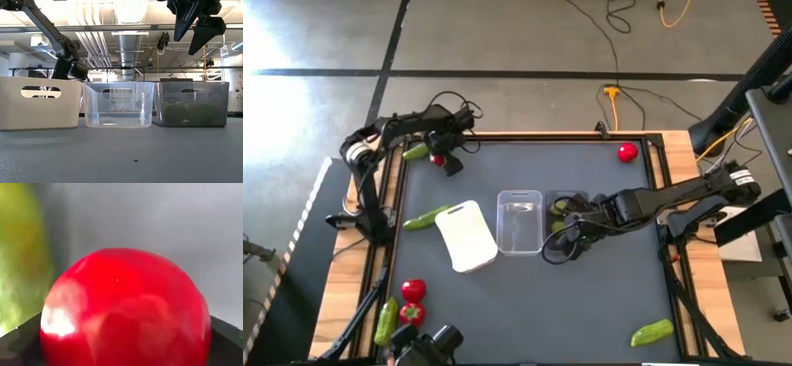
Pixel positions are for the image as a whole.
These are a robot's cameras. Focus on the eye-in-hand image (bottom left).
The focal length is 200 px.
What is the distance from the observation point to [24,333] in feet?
0.22

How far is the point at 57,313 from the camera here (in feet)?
0.22

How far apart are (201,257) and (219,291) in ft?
0.08

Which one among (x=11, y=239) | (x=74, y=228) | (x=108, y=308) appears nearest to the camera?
(x=108, y=308)

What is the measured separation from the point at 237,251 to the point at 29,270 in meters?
0.11

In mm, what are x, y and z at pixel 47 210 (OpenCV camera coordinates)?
(-45, -39, 119)

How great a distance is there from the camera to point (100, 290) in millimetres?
62

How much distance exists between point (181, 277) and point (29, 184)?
3.97 inches

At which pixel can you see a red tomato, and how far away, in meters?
(125,319), 0.059 meters

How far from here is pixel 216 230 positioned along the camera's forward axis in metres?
0.11

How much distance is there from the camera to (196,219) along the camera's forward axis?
0.352 ft

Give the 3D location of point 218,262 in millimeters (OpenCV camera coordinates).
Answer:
(53, -6, 116)

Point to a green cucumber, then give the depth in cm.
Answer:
(9, 244), 10.0 cm

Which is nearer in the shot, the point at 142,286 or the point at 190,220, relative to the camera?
the point at 142,286

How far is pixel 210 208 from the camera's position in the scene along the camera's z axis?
103mm

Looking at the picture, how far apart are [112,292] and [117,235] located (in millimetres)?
64

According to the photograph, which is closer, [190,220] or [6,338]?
[6,338]

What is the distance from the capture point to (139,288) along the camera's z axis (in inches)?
2.44

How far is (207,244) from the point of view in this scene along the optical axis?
0.369 feet
